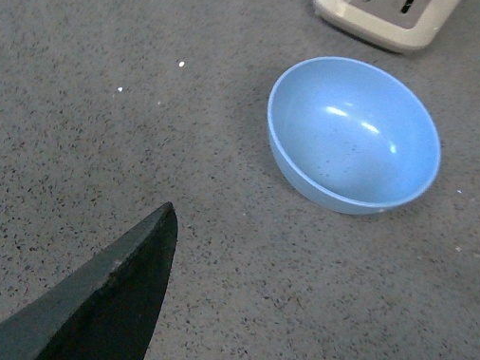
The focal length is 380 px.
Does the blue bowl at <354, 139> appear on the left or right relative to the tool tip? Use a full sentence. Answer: Horizontally, the blue bowl at <354, 139> is offset from the gripper to the right.
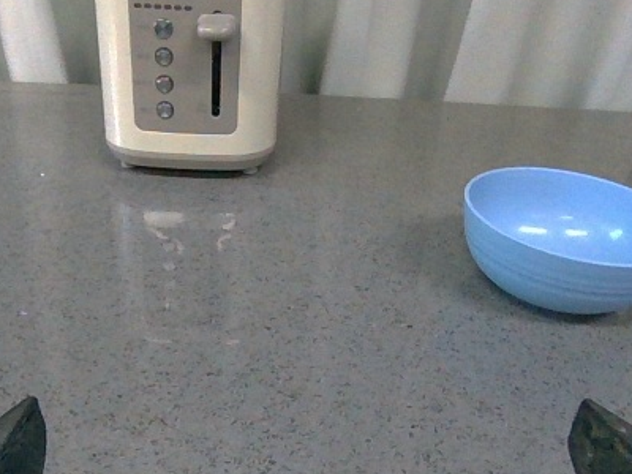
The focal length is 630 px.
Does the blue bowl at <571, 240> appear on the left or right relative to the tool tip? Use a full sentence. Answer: Horizontally, the blue bowl at <571, 240> is offset from the gripper to the right.
